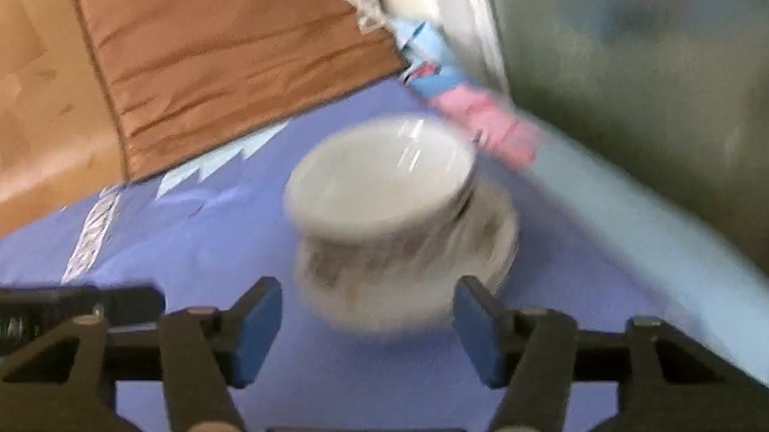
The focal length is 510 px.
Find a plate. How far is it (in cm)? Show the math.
Pixel: (400, 301)
Endpoints: (310, 304), (517, 233)
Span in the image = √((517 − 310)² + (304 − 233)²) = 219 px
True span ≈ 11.1 cm
Depth = focal length × true span / span in the image = 510 × 11.1 / 219 = 25.8 cm
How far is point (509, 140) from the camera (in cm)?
37.6
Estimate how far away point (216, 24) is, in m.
0.614
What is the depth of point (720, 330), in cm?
18.9
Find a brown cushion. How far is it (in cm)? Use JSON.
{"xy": [212, 41], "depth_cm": 62.1}
